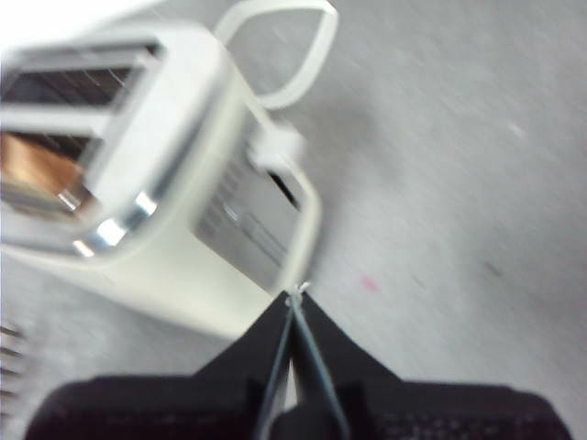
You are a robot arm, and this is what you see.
**Question:** Before grasping the bread seen at [37, 169], what lateral and vertical alignment move is needed? A rough figure will do.
**Answer:** Left by 13 centimeters; up by 2 centimeters

